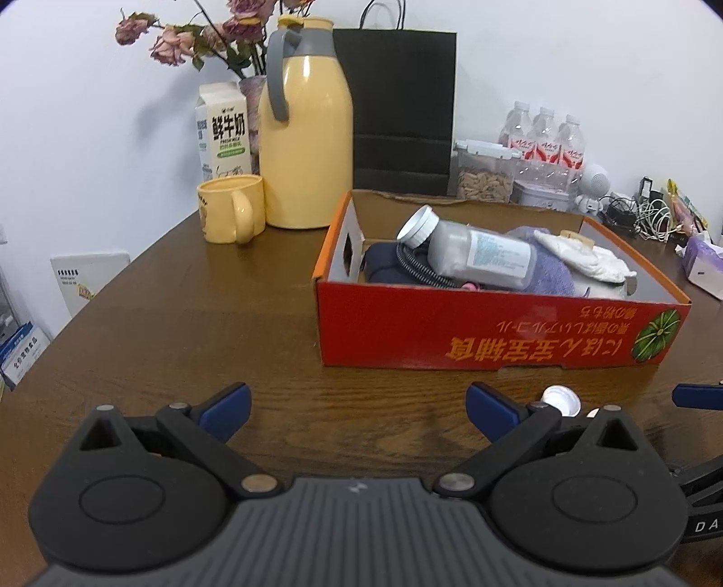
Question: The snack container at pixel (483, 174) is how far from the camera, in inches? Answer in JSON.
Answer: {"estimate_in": 20.7}

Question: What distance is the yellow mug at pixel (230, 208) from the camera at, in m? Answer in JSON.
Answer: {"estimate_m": 0.396}

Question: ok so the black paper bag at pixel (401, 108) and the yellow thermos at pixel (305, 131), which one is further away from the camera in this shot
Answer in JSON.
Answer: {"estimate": "black paper bag"}

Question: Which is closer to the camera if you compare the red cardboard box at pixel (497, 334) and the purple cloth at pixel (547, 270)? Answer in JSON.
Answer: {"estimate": "red cardboard box"}

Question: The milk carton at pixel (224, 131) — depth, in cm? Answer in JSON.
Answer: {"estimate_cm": 46.4}

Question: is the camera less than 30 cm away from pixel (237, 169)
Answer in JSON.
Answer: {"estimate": false}

